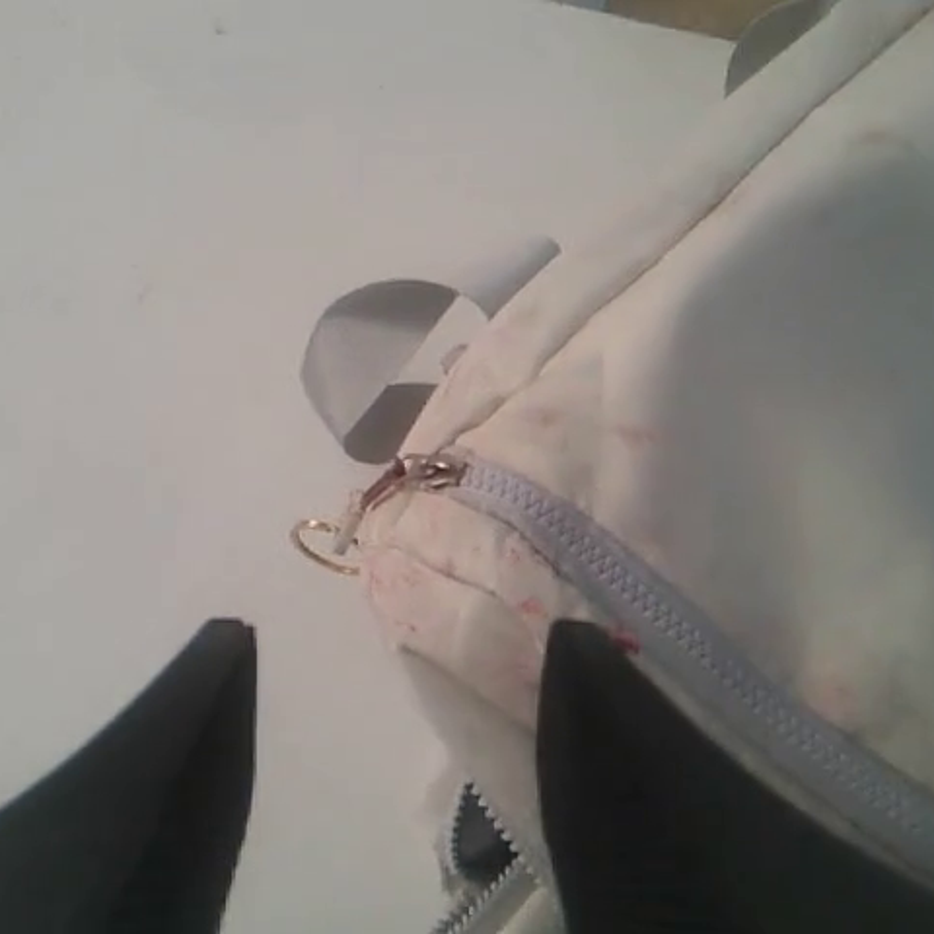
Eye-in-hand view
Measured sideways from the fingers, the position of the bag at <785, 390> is 0.112m to the right.
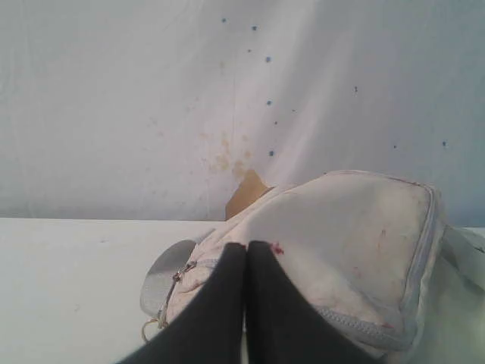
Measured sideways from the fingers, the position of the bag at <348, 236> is 0.111m to the right.
